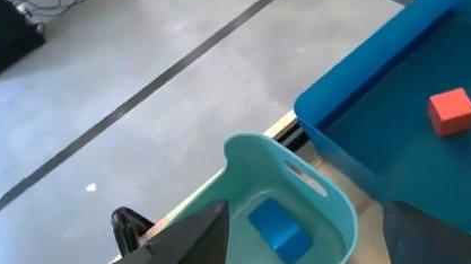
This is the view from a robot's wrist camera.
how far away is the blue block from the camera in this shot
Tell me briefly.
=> I'd say 32.2 centimeters.
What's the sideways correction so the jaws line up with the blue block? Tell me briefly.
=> 1.0 centimeters left or so.
